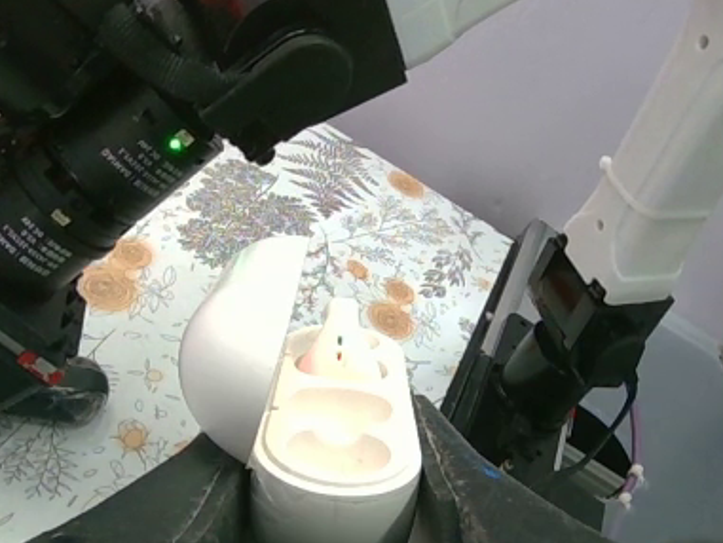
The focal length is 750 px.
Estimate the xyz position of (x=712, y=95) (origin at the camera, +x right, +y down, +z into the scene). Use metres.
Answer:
(0.175, -0.087, 0.379)

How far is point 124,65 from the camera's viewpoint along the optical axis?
273 mm

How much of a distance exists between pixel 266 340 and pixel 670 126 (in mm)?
361

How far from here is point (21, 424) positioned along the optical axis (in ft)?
1.257

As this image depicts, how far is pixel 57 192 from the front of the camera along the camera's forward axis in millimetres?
284

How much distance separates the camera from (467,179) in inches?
32.20

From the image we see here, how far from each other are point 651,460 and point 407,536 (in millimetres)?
587

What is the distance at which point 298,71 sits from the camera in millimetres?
261

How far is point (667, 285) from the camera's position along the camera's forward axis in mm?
469

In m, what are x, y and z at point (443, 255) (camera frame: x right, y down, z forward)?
(0.075, -0.014, 0.692)

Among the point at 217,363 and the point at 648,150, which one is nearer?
the point at 217,363

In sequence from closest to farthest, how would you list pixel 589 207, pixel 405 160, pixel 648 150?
pixel 648 150, pixel 589 207, pixel 405 160

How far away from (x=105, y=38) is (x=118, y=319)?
0.249 meters

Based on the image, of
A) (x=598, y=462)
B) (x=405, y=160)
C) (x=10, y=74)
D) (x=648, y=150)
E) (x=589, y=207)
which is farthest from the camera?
(x=405, y=160)

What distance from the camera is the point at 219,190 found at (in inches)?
24.26

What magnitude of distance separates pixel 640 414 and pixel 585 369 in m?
0.183

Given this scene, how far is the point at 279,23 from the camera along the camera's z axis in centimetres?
26.0

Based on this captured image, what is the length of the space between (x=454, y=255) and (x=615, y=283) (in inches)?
9.95

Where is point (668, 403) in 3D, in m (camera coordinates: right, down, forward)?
(0.280, 0.121, 0.677)

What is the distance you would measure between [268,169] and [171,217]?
0.133 metres

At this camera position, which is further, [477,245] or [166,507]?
[477,245]

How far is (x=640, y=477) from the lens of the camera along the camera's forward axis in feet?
1.870

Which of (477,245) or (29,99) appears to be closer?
(29,99)
